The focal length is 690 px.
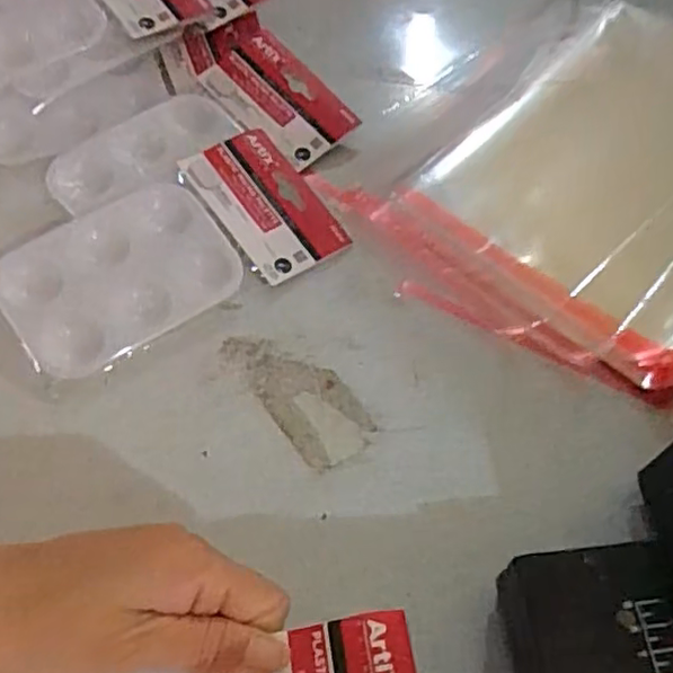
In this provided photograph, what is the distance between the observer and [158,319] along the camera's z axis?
398 mm

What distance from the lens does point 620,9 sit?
590 millimetres

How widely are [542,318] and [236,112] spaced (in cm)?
24.5

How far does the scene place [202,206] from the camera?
0.428 meters

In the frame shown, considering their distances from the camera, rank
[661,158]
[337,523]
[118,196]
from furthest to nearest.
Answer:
1. [661,158]
2. [118,196]
3. [337,523]

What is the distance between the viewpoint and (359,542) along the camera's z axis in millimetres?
343

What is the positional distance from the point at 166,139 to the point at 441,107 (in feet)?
0.665

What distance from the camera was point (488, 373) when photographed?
39.6 cm

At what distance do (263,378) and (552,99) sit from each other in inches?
12.21

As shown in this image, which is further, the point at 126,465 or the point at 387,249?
the point at 387,249

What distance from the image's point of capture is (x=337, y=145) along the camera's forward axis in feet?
1.587

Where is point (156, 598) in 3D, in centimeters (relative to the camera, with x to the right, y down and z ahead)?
(-5.9, 8.6, 22.7)

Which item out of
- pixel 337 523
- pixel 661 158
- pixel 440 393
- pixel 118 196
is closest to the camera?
pixel 337 523

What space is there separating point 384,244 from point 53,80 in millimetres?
229

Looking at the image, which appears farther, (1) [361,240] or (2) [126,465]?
(1) [361,240]

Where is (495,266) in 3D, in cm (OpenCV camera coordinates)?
(10.0, -4.4, 43.5)

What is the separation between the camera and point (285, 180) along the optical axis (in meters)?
0.454

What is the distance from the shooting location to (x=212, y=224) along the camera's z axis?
42.3 centimetres

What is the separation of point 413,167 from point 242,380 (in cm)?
20.9

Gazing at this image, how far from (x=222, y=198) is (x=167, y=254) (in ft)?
0.166

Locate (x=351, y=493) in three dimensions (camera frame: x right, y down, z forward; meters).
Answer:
(0.008, 0.081, 0.355)

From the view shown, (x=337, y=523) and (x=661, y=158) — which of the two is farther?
(x=661, y=158)

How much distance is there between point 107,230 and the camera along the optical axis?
1.355 ft
